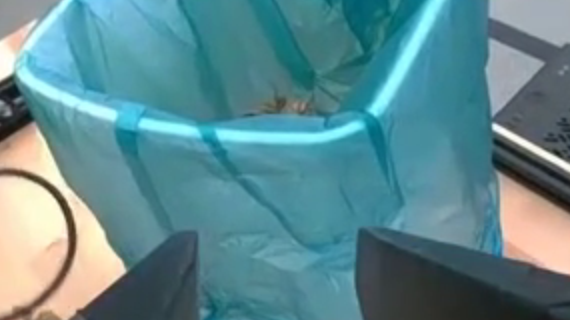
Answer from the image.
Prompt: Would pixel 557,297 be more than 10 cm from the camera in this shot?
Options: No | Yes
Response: No

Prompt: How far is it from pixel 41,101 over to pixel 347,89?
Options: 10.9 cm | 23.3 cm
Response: 23.3 cm

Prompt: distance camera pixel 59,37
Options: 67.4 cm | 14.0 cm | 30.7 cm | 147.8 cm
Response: 30.7 cm

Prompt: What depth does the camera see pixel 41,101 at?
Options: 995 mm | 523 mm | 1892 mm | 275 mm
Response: 275 mm

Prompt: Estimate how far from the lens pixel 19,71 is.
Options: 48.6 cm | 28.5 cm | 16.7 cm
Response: 28.5 cm

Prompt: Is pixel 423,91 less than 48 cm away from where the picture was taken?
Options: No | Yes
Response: Yes

